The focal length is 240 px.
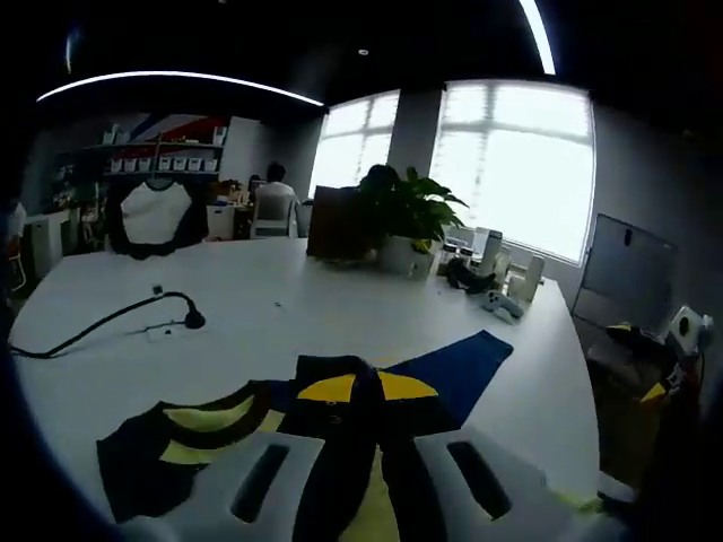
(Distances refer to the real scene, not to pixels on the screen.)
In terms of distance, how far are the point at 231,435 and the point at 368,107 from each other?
3.90 metres

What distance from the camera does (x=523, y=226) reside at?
6.164 feet

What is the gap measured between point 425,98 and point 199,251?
2908 millimetres

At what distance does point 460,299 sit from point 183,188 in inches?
43.37

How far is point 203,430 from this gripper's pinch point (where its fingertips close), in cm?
18.4

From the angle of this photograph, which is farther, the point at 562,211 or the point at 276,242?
the point at 562,211

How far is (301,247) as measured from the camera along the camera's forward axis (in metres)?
0.93

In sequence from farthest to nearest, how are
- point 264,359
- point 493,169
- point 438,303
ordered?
point 493,169 → point 438,303 → point 264,359

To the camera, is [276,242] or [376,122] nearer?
[276,242]

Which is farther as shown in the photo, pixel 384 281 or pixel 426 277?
pixel 426 277

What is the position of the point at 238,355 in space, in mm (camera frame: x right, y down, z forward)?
(-179, 119, 273)

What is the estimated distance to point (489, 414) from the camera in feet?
0.77

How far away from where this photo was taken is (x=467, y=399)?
0.26 meters

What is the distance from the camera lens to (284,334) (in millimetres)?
349

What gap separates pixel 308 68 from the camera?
7.661 feet

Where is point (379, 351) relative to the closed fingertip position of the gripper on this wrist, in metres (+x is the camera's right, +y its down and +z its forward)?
(0.017, 0.081, 0.232)

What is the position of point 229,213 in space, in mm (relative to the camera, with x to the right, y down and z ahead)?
(-1604, -618, 2330)

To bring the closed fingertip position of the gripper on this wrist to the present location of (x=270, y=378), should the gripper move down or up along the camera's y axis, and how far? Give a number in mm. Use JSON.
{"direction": "down", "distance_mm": 86}

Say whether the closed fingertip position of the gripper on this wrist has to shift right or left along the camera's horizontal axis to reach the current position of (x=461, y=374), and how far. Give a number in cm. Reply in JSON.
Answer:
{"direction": "right", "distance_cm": 14.1}

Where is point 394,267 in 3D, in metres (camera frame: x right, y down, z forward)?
(0.084, -0.003, 0.806)

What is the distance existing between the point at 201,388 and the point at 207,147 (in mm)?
5045

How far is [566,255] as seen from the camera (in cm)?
161.6

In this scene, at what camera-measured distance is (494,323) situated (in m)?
0.52

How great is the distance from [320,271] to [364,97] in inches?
139.51

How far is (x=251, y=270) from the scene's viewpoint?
0.59 meters

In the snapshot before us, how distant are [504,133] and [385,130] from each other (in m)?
1.64

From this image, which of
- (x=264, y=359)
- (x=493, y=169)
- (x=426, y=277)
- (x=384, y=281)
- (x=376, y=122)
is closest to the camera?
(x=264, y=359)
